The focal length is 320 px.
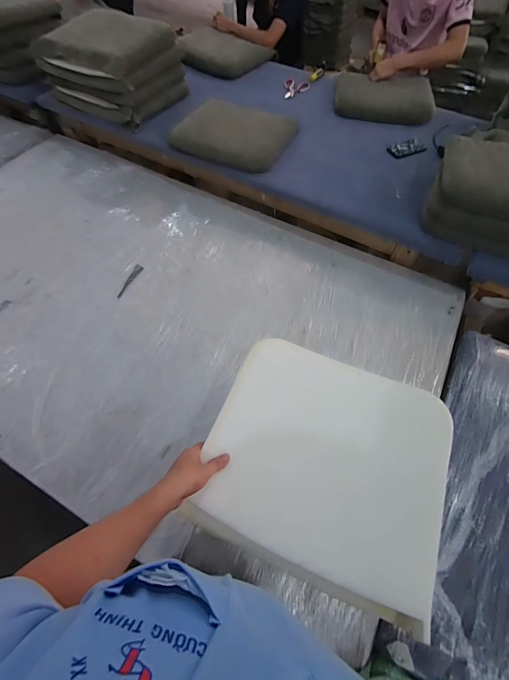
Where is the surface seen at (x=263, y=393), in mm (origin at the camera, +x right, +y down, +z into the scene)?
(18, 114, 683)

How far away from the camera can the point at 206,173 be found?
1389 millimetres

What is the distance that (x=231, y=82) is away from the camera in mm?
1670

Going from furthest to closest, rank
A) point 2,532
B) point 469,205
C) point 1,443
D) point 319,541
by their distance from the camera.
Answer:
1. point 2,532
2. point 469,205
3. point 1,443
4. point 319,541

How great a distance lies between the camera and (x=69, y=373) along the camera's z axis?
0.945m

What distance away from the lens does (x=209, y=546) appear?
0.747 meters

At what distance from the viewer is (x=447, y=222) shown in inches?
40.59

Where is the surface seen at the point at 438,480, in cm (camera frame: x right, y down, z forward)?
(33.9, 25.9, 59.0)

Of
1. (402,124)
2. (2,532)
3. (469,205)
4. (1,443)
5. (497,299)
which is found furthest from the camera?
(402,124)

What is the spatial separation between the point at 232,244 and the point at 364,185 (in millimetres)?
553

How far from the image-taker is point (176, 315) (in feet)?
3.521

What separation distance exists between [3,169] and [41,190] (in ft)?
0.968

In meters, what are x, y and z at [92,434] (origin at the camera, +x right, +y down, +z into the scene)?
(-0.441, 0.255, 0.867)

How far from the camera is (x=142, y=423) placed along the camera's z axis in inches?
34.87

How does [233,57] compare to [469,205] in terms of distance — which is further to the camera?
[233,57]

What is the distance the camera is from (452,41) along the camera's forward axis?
1.482 meters

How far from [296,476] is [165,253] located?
93.4 cm

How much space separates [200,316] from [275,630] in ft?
2.897

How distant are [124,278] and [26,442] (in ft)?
1.930

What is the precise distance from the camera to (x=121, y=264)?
1.175 m

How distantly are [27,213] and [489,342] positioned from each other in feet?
5.818

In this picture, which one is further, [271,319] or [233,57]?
[233,57]

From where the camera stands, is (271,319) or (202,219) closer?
(271,319)
